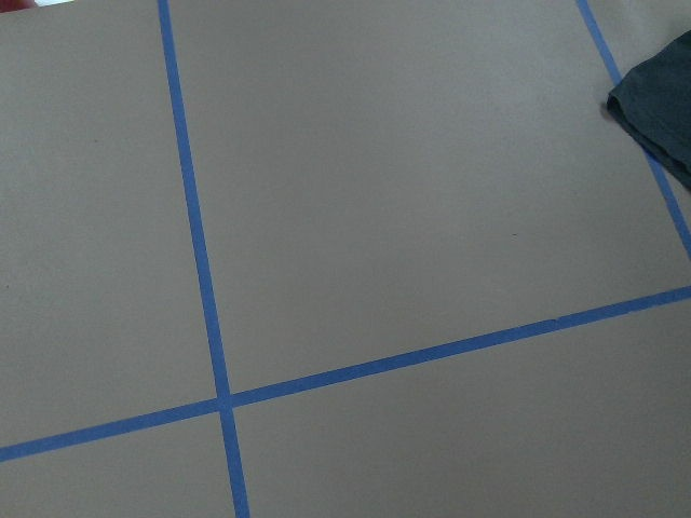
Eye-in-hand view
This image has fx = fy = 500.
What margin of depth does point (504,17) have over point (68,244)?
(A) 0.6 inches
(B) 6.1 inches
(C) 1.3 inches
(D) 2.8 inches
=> D
